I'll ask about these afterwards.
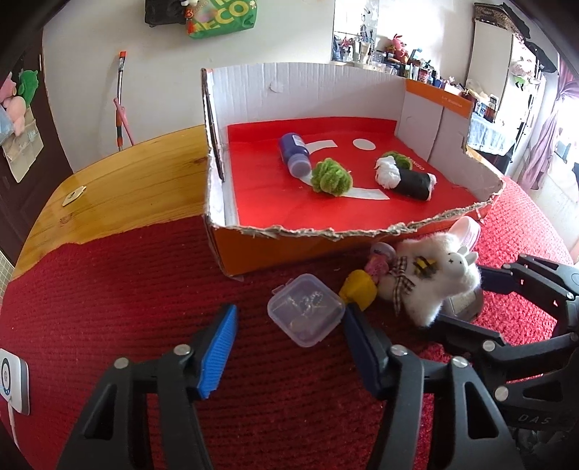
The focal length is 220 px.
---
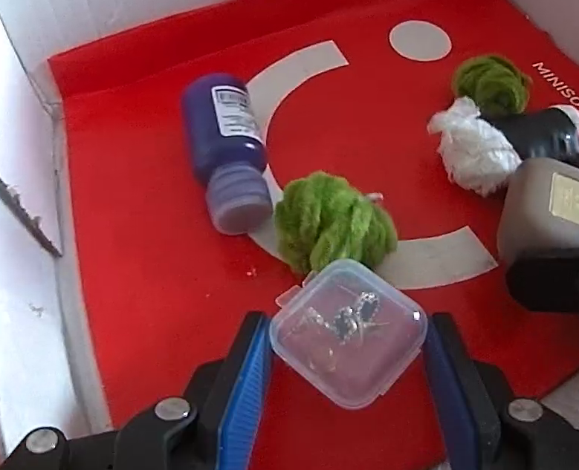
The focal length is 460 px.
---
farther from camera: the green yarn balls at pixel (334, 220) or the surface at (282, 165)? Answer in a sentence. The surface at (282, 165) is further.
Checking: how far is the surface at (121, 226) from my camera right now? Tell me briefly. Approximately 16.2 centimetres.
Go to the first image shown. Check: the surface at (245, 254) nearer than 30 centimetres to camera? Yes.
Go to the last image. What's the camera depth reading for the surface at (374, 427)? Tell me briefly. 11.9 centimetres.
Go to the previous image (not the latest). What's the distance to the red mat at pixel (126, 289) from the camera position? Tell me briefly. Looks like 12.9 centimetres.
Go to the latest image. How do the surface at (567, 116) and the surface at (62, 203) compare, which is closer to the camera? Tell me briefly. Going with the surface at (567, 116).
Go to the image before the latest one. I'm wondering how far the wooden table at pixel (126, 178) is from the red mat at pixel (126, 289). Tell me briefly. Around 20.2 centimetres.
